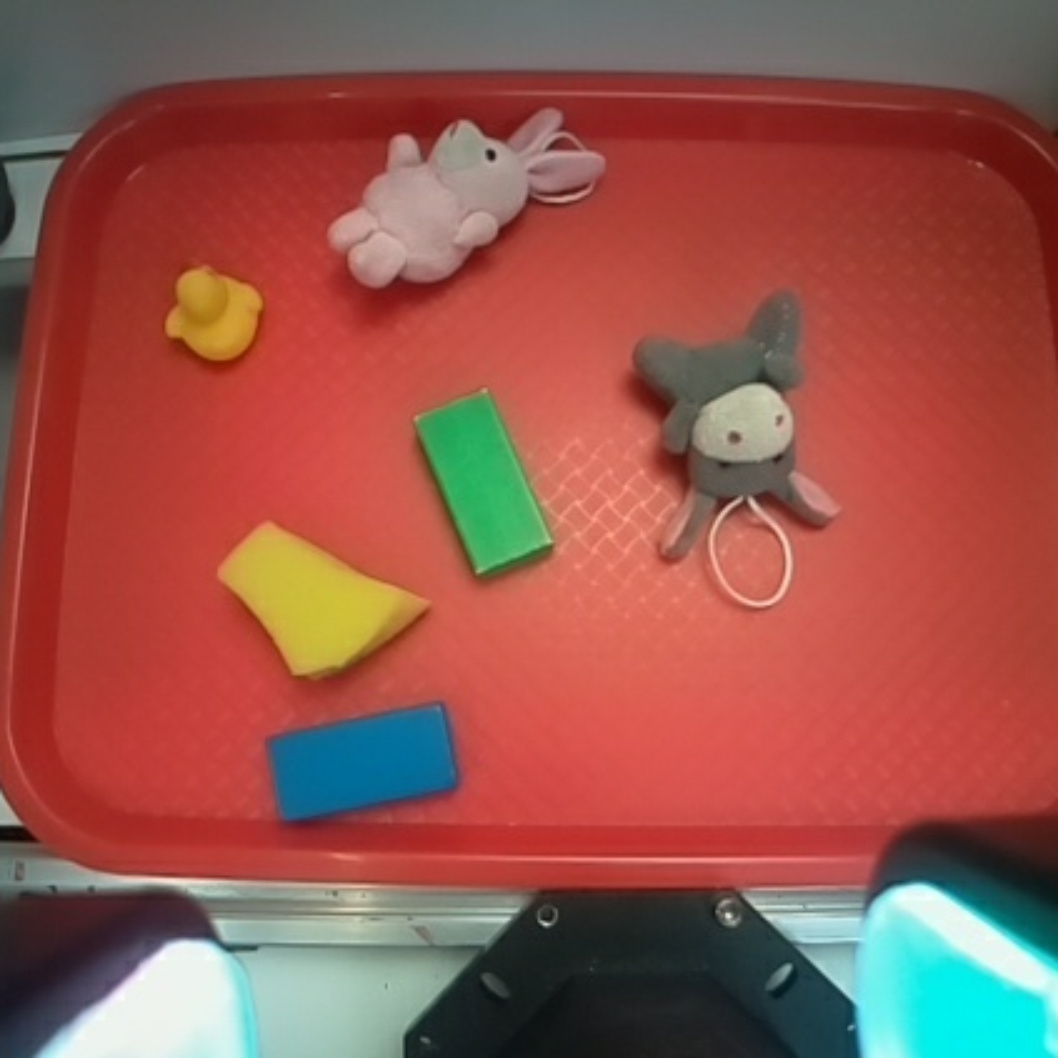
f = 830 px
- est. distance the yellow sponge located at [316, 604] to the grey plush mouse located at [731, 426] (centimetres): 14.4
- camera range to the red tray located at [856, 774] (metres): 0.284
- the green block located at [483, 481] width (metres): 0.029
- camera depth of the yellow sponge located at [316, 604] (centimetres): 26.3
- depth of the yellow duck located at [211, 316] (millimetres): 288
